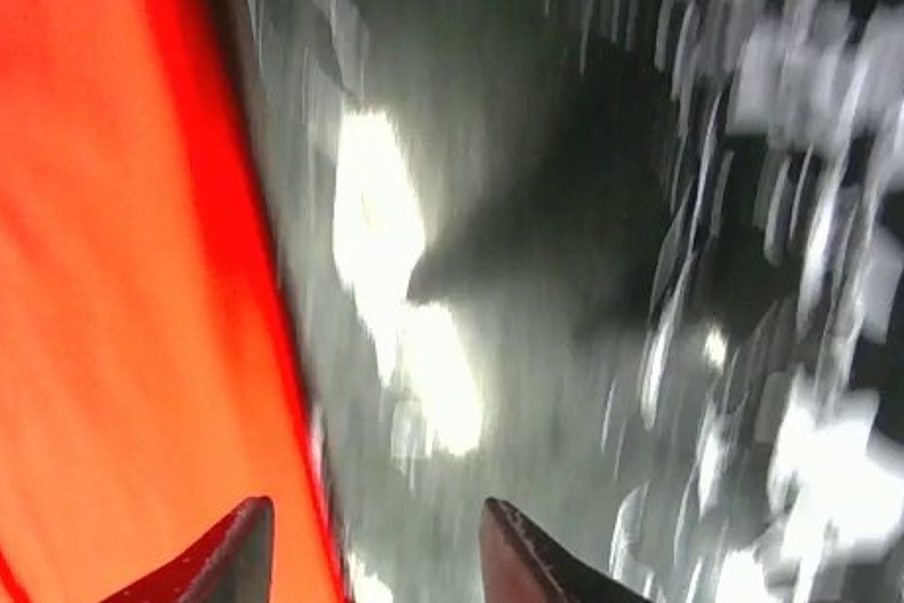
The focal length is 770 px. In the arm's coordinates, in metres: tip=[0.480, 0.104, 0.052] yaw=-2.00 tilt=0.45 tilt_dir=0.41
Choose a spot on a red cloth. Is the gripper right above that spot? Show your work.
Red cloth: at (18, 378)
Going straight down, the gripper lands at: (436, 406)
Error right in the image ≈ -0.129 m
Error up in the image ≈ -0.016 m, ignoring height (the point only appears above the landing spot because of the viewpoint)
Image right, in the arm's axes = (cos(yaw), sin(yaw)) = (cos(-2.00), sin(-2.00)) = (-0.416, -0.909)
Image up, in the arm's axes = (-sin(yaw), cos(yaw)) = (0.909, -0.416)
Move = error right × image right + error up × image up = -0.129 × (-0.416, -0.909) + (-0.016) × (0.909, -0.416) = (0.039, 0.124) m
Target = tip + move = (0.480, 0.104) + (0.039, 0.124) = (0.519, 0.228) m
Length of the move = √(0.039² + 0.124²) = 0.130 m
Lined up (within 0.02 m)? 0.130 ≥ 0.02, so no
